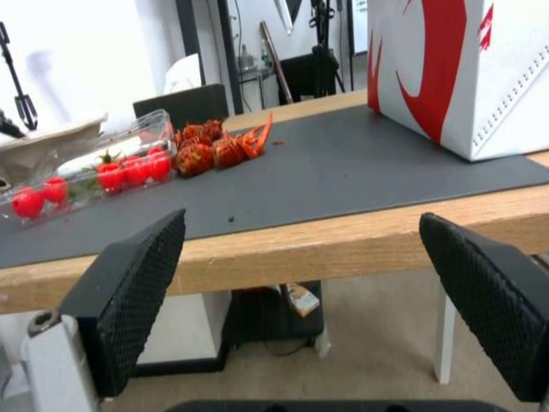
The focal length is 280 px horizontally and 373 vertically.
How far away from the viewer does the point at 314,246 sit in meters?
0.186

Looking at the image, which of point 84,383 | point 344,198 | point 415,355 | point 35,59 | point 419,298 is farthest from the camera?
point 419,298

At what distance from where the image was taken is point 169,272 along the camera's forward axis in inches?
4.17

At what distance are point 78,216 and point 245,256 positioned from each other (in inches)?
9.98

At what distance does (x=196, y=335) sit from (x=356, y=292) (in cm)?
76.4

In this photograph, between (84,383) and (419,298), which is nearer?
(84,383)

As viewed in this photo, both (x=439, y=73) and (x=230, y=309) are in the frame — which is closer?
(x=439, y=73)

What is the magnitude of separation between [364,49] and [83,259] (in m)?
2.519

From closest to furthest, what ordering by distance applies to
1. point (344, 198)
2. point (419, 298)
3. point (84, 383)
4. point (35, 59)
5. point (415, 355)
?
1. point (84, 383)
2. point (344, 198)
3. point (35, 59)
4. point (415, 355)
5. point (419, 298)

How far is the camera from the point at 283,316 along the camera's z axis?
1.249 metres

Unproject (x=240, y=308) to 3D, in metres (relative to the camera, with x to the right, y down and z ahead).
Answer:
(-0.160, 0.366, 1.344)

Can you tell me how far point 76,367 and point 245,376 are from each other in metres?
1.175

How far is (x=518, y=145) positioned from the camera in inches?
8.73

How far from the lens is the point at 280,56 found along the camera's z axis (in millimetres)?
2670

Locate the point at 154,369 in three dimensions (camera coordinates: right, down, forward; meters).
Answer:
(-0.515, 0.526, 1.208)

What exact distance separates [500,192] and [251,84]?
5.810 ft

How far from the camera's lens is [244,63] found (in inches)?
73.54

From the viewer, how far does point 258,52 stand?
2.652m

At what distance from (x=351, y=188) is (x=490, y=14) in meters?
0.134

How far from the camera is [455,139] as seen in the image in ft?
0.792

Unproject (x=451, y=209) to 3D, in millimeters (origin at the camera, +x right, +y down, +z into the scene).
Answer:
(116, 2, 182)

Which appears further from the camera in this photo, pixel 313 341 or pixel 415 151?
pixel 313 341

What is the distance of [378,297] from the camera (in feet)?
4.353
